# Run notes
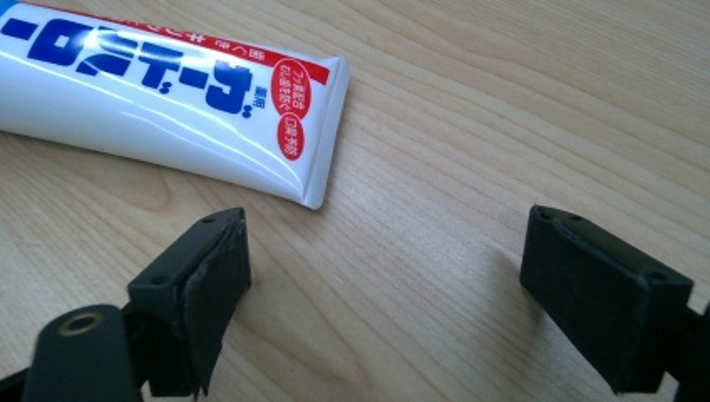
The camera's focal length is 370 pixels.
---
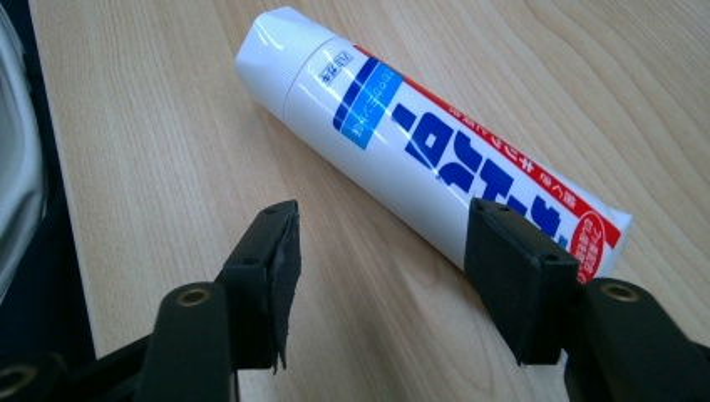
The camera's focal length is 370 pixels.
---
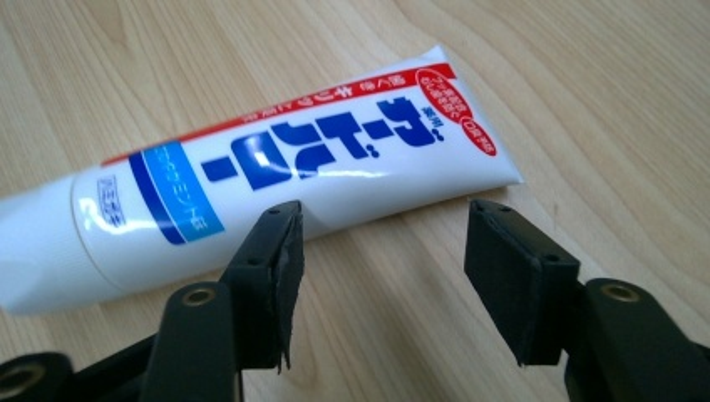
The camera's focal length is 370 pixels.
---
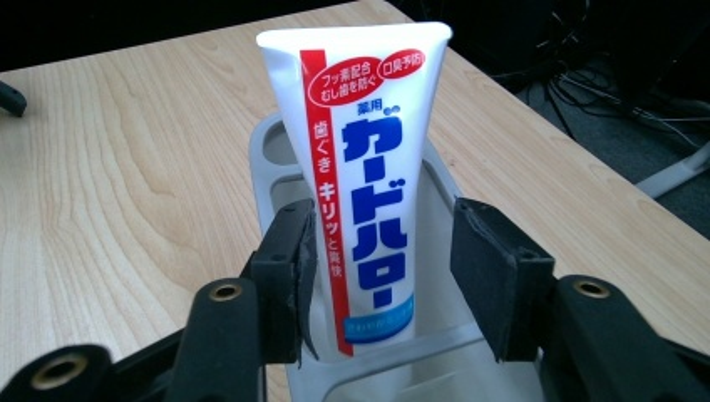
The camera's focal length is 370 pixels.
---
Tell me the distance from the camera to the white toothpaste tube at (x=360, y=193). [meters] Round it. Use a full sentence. In camera coordinates, the white toothpaste tube at (x=360, y=193) has a depth of 0.10 m.
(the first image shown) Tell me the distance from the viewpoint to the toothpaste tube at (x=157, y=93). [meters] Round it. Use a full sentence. Along the camera's viewing axis, the toothpaste tube at (x=157, y=93) is 0.10 m out.
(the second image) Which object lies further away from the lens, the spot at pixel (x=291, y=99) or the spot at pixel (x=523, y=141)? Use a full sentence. Of the spot at pixel (x=291, y=99) and the spot at pixel (x=523, y=141), the one sitting further away is the spot at pixel (x=523, y=141).
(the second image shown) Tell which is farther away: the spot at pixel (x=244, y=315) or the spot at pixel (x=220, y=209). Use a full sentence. Of the spot at pixel (x=244, y=315) and the spot at pixel (x=220, y=209), the one farther from the camera is the spot at pixel (x=220, y=209).
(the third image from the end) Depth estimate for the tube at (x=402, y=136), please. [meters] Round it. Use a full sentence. In camera coordinates, the tube at (x=402, y=136) has a depth of 0.12 m.
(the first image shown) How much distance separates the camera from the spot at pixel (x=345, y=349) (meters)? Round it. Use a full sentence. The depth at the spot at pixel (x=345, y=349) is 0.10 m.
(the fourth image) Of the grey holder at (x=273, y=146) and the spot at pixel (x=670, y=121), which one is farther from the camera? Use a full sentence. Seen from the camera, of the spot at pixel (x=670, y=121) and the grey holder at (x=273, y=146) the further one is the spot at pixel (x=670, y=121).
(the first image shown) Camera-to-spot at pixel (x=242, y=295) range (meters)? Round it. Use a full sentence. Seen from the camera, the spot at pixel (x=242, y=295) lies at a depth of 0.09 m.
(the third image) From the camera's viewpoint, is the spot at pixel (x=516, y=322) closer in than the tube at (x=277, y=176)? yep
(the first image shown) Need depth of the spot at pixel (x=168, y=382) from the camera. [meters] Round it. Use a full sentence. The spot at pixel (x=168, y=382) has a depth from the camera of 0.06 m.
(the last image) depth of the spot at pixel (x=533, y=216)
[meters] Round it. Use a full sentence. The photo places the spot at pixel (x=533, y=216) at a depth of 0.29 m.
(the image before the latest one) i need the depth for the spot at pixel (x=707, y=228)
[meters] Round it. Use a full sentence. As far as I can tell, the spot at pixel (x=707, y=228) is 0.13 m from the camera.
